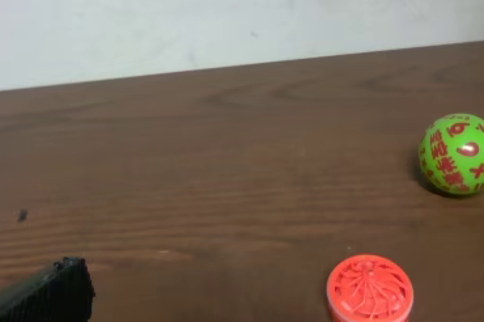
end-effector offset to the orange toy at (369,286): right 2.1 inches, down 5.0 inches and forward 4.8 inches
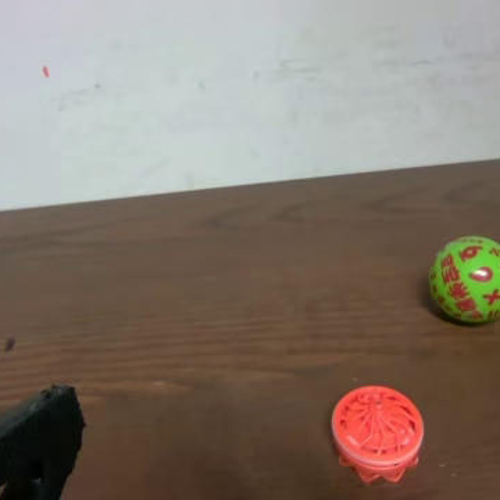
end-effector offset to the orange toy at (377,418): right 2.1 inches, down 5.1 inches and forward 4.7 inches
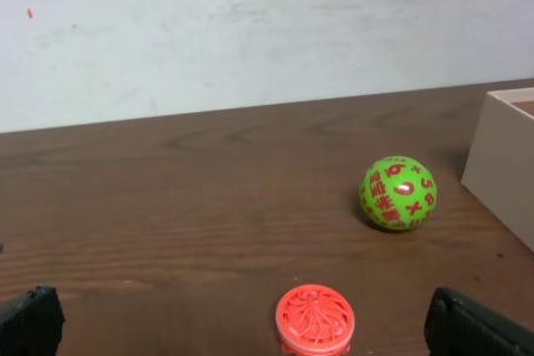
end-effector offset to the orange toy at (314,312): right 2.1 inches, down 5.0 inches and forward 4.8 inches
